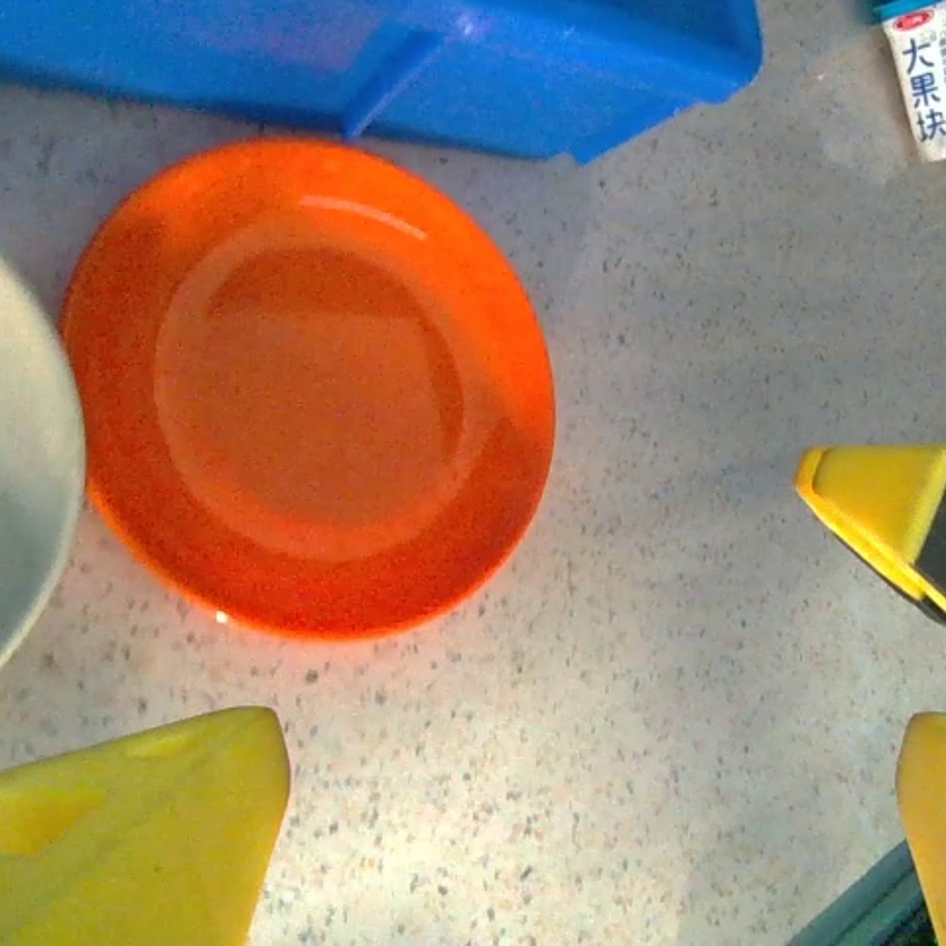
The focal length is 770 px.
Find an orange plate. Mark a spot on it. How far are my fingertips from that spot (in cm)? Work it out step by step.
Where the fingertips would meet: pixel (589, 753), depth ≈ 9.3 cm
Orange plate: pixel (310, 359), depth ≈ 23.8 cm
Ahead = object depth - fingertip depth = 23.8 - 9.3 = 14.5 cm
Right of the fingertips ≈ -8.5 cm
Down from the fingertips ≈ -6.9 cm
Total distance = √(ahead² + right² + down²) = √(14.5² + (-8.5)² + (-6.9)²) = 18.2 cm
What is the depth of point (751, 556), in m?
0.369
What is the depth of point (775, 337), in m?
0.397
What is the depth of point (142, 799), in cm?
6.8
